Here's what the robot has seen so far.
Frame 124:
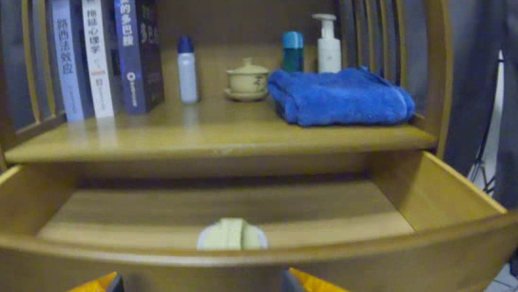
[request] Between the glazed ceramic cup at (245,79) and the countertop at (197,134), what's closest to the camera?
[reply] The countertop
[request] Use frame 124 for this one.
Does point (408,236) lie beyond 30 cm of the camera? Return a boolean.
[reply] False
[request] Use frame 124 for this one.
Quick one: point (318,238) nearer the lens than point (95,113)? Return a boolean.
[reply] True
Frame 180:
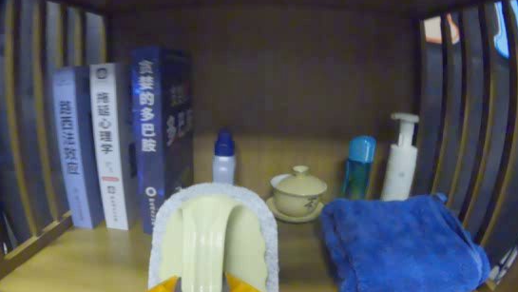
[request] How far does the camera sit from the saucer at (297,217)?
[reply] 43.0 cm
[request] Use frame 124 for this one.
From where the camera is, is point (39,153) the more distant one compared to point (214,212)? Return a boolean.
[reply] False
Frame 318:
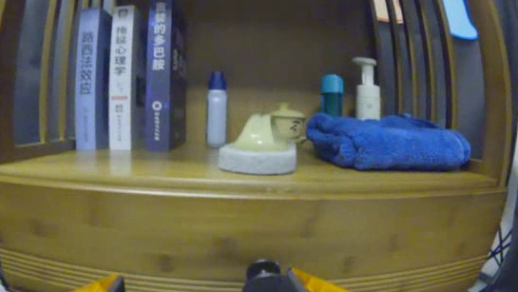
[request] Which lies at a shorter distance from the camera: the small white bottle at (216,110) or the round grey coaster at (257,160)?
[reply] The round grey coaster
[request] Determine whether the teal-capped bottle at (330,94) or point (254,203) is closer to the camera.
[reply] Point (254,203)
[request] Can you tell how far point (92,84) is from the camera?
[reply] 39.3 cm
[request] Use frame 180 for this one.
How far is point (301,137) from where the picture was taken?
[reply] 50.8 cm
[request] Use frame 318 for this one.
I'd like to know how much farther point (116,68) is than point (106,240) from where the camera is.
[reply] 18.7 cm
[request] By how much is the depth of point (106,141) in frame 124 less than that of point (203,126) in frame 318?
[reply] 23.6 cm
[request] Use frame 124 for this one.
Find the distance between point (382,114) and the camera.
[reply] 37.4 cm
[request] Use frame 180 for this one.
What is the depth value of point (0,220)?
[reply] 53.2 cm
